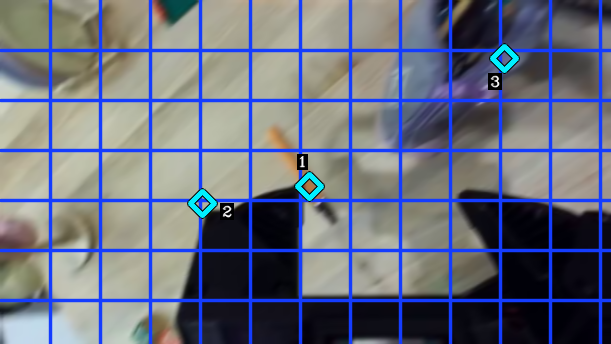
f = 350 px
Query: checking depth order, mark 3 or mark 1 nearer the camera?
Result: mark 3
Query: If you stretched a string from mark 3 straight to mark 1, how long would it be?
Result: approximately 24.3 centimeters
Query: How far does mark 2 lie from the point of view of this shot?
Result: approximately 48.7 centimeters
